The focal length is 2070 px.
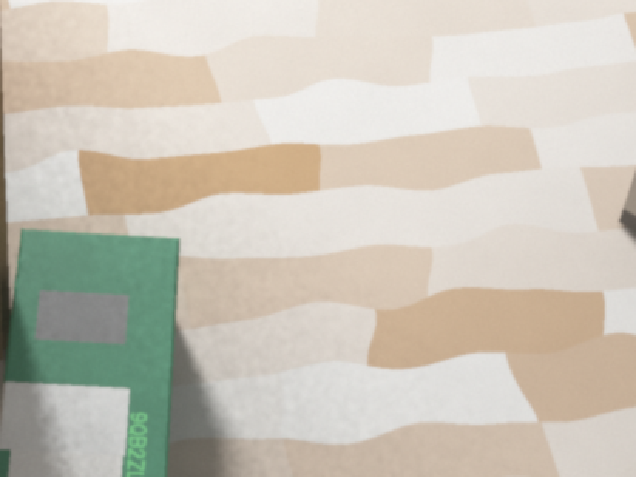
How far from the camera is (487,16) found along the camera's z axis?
67.9 cm

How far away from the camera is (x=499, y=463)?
0.573 m

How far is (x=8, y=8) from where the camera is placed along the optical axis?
2.168 ft

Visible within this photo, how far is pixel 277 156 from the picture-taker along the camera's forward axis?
0.633m

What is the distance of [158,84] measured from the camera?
0.647m

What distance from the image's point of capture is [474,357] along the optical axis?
0.594m

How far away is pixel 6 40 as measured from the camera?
652 millimetres

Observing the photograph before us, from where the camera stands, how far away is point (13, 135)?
0.629 m
